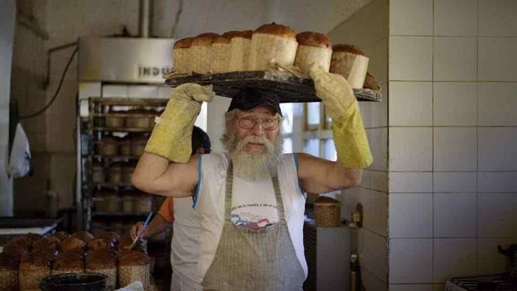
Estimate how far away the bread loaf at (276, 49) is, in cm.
205.5
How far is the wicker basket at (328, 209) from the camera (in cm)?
405.5
